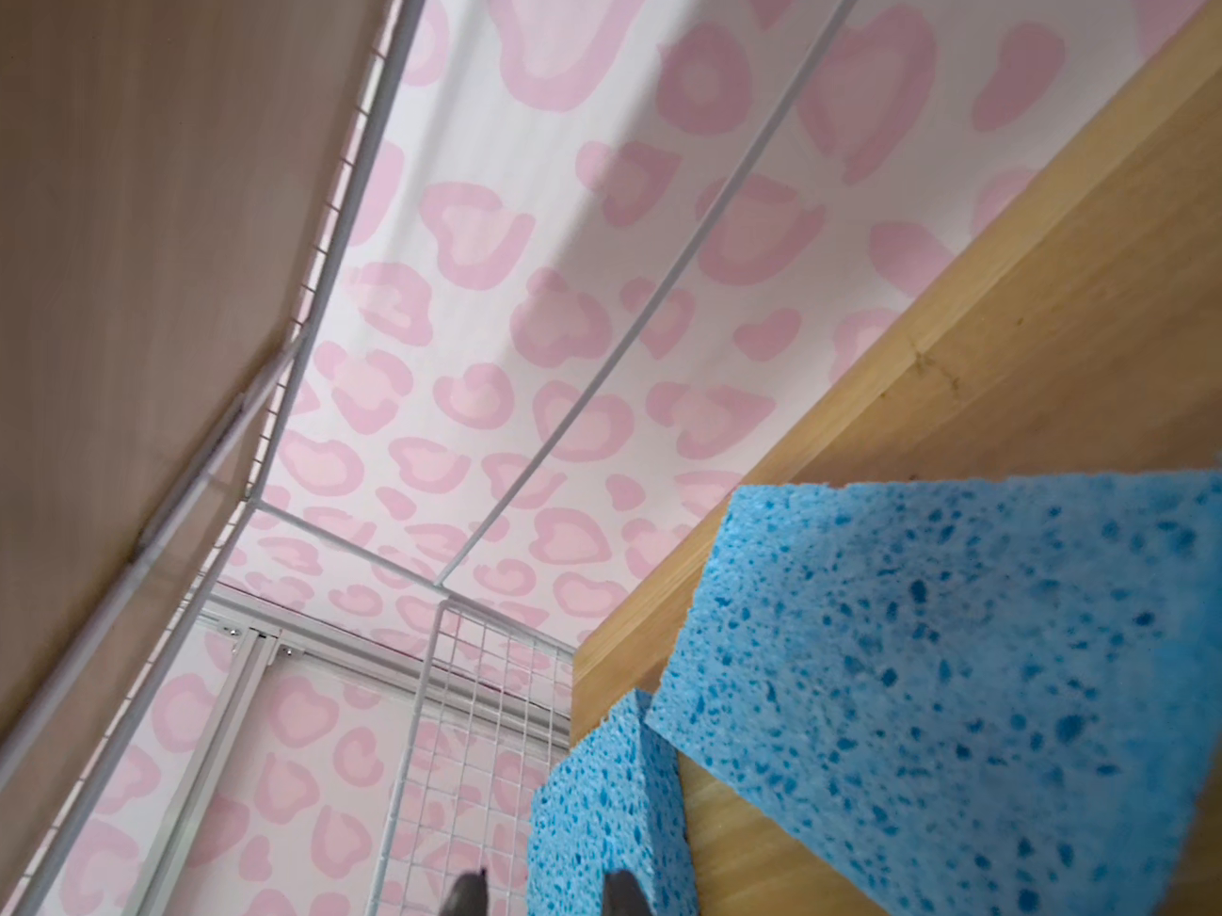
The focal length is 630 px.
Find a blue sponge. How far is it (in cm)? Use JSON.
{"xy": [955, 670], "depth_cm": 11.4}
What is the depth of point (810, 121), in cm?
29.9
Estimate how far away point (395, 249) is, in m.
0.379
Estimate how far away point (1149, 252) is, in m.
0.127
